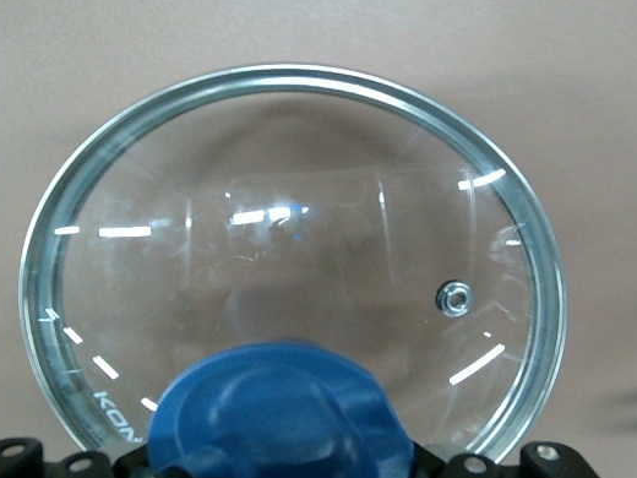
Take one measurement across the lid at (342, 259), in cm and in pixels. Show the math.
Physical size ~ 20.0 cm
Edges: (25, 251), (560, 266)
Size in pixels = sqrt((560 - 25)**2 + (266 - 251)**2) = 535 px
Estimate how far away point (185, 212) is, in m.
0.215
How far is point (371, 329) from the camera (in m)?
0.228
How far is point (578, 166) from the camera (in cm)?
21.4
